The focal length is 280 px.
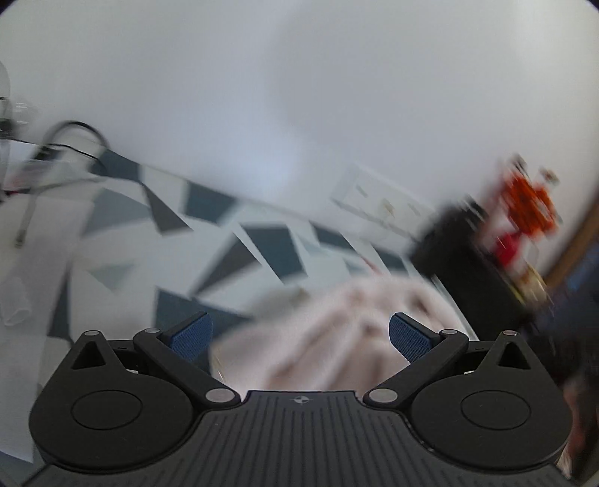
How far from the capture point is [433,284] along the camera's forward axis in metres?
0.719

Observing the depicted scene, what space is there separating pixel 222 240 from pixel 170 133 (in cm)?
22.7

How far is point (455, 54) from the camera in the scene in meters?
0.430

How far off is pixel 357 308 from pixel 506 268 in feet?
2.448

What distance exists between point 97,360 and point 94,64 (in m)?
0.523

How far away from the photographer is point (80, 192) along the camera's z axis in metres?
0.330

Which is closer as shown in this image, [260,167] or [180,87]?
[180,87]

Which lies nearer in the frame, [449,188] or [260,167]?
[260,167]

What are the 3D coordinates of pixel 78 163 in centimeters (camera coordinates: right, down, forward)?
(-39.1, -14.7, 36.0)

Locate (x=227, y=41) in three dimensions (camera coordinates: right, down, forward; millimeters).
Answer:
(-123, -345, 364)

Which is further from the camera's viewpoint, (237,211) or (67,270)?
(237,211)

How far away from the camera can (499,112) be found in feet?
1.755

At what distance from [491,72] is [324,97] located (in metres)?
0.451

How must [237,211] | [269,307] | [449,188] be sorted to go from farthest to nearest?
[449,188], [237,211], [269,307]

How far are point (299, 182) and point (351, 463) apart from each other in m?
0.551

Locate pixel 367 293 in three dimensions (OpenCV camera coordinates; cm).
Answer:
(7.3, 5.1, 29.7)

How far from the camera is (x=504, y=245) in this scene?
689mm

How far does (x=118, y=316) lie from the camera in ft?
0.778

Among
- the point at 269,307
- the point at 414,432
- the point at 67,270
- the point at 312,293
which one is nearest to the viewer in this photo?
the point at 414,432

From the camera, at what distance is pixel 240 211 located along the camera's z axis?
519 millimetres

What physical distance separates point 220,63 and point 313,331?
439mm

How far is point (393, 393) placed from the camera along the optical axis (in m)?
0.062

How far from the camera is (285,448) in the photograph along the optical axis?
44mm
